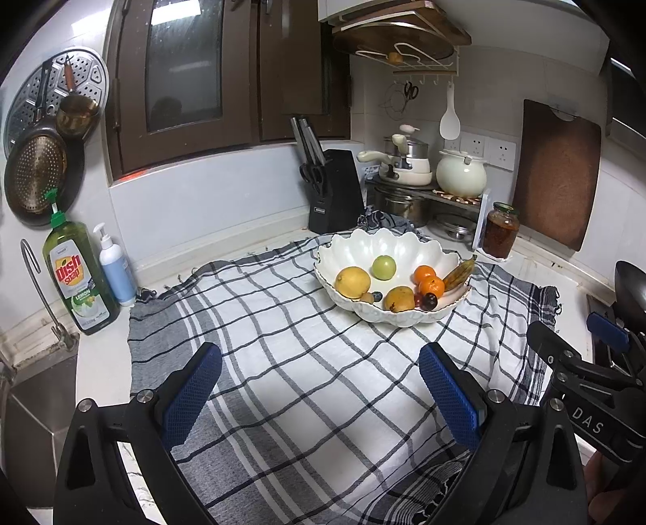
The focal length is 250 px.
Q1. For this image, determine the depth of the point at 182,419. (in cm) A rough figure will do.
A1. The point at 182,419 sits about 7 centimetres away.

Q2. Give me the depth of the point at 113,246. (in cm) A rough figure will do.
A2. Maybe 37 centimetres.

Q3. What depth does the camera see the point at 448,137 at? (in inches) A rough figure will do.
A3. 23 inches or so.

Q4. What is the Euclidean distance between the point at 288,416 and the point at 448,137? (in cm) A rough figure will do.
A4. Around 78 centimetres, point to point.

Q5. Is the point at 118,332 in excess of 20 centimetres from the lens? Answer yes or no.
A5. yes

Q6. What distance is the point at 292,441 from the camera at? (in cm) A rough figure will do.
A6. It's 23 centimetres away.

